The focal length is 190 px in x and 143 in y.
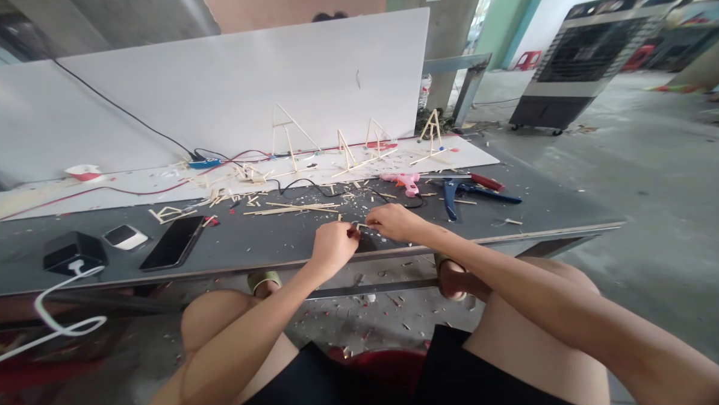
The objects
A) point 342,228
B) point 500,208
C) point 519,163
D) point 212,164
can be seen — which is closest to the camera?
point 342,228

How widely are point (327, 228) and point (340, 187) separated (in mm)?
242

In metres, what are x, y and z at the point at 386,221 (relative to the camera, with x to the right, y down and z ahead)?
(0.044, 0.041, 0.325)

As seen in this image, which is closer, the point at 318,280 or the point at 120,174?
the point at 318,280

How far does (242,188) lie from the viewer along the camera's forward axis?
562 millimetres

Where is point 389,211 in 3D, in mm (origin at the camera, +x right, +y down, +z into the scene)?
(50, 21, 330)

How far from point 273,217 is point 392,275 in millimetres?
826

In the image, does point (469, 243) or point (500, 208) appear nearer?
point (469, 243)

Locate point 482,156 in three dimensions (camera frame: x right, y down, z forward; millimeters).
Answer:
(370, -185, 604)

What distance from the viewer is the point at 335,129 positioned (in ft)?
2.300

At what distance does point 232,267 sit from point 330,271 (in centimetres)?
22.6

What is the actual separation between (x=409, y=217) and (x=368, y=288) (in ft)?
1.891

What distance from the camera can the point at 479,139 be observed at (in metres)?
0.718

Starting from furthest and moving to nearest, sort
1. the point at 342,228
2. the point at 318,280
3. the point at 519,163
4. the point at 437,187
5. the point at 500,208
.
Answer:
the point at 519,163 > the point at 437,187 > the point at 500,208 > the point at 342,228 > the point at 318,280

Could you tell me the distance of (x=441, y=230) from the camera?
308mm

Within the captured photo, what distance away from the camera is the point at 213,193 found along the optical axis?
1.805ft

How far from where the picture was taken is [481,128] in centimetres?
279.4

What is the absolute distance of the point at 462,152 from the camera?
24.87 inches

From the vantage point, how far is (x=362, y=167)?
1.981 ft

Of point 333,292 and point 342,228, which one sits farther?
point 333,292

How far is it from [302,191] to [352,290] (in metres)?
0.543

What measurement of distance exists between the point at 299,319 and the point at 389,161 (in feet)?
3.286

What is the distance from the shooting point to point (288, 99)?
657 millimetres
